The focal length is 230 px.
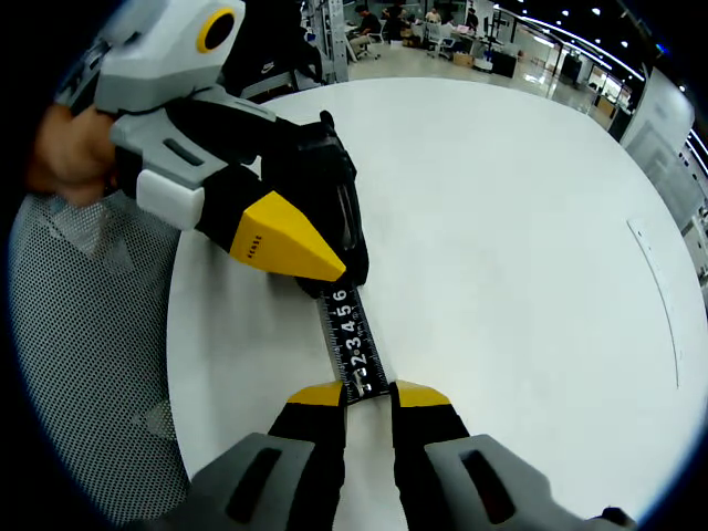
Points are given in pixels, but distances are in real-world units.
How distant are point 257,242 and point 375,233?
0.331ft

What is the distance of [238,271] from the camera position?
165 mm

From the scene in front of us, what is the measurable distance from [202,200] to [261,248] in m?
0.03

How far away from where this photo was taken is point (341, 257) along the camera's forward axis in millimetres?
124

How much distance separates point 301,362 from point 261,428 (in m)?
0.05

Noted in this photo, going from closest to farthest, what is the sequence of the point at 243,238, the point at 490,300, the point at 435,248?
the point at 243,238, the point at 490,300, the point at 435,248

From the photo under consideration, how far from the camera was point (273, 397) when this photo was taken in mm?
123

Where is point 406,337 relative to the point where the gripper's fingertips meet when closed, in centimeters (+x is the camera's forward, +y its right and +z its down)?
(1.2, 2.2, -2.3)

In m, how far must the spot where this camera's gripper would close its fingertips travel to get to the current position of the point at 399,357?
0.02

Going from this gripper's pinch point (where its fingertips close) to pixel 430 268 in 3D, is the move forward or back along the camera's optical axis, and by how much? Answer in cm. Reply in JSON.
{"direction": "forward", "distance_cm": 3.2}

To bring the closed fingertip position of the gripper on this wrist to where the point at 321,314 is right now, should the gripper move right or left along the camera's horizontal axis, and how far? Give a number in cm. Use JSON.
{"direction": "left", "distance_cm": 3.1}

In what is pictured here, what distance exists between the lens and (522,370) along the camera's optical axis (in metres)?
0.12

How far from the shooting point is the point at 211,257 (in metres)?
0.17

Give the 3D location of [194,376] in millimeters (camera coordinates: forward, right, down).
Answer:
(127, -125, 76)

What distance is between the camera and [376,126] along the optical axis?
9.76 inches

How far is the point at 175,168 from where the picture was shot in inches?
2.50

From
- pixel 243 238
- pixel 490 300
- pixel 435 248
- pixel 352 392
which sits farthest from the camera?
pixel 435 248

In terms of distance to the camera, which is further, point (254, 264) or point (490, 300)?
point (490, 300)

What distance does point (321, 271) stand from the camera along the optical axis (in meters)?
0.10

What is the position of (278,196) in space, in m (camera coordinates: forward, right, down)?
(0.093, -0.037, -0.033)

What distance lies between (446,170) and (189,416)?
30.7cm

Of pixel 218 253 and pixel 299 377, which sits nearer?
pixel 299 377

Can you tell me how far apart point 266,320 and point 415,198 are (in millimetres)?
150

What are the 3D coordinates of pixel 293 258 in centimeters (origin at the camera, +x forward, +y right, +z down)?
(9.6, -3.0, -0.6)

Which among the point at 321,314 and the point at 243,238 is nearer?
the point at 243,238

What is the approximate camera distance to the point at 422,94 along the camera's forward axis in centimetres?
30.6
